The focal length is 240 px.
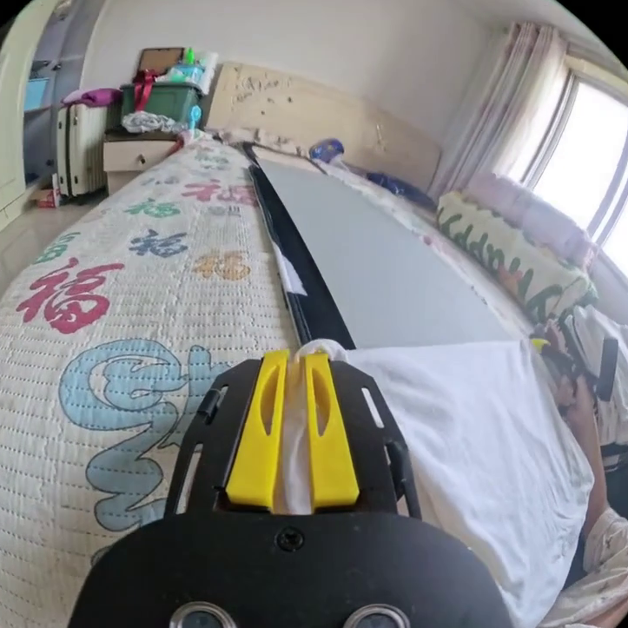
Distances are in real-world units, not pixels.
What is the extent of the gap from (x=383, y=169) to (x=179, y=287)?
2.719 m

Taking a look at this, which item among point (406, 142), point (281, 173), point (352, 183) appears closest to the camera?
point (281, 173)

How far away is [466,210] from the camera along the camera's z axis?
54.54 inches

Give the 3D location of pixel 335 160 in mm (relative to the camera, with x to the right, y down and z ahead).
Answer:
(217, -1448, 2074)

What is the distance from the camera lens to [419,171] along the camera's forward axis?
7.943 ft

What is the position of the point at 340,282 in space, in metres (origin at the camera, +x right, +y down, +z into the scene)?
(0.041, -0.049, 0.382)

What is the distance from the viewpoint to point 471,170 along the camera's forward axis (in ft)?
6.137

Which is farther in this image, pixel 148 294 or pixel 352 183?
pixel 352 183

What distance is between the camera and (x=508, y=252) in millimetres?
1090

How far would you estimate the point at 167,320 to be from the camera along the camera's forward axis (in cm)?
23.4

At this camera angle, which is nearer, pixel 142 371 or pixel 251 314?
pixel 142 371

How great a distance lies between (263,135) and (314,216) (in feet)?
5.528

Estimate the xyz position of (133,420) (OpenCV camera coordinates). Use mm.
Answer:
(-143, 80, 146)

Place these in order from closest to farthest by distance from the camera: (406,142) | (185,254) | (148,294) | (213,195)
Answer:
(148,294) → (185,254) → (213,195) → (406,142)

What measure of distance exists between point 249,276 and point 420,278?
0.381m

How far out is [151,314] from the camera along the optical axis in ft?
0.759

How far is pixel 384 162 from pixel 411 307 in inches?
100.37

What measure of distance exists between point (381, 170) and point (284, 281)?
2.615 meters

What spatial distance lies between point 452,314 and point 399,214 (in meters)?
0.965

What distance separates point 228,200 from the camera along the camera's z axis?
56.7 centimetres

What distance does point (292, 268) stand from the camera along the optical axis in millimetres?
373

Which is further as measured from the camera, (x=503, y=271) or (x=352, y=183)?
(x=352, y=183)

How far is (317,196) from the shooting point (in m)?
0.835
